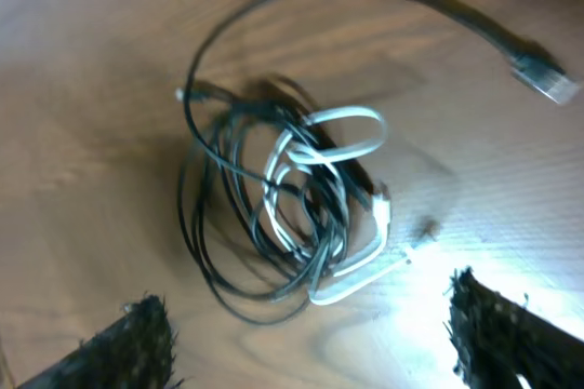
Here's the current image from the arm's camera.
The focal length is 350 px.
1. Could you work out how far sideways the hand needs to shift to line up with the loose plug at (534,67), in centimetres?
13.2 right
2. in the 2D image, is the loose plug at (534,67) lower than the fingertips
no
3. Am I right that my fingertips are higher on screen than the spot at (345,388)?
yes
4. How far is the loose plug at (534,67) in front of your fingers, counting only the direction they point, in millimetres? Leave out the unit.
136
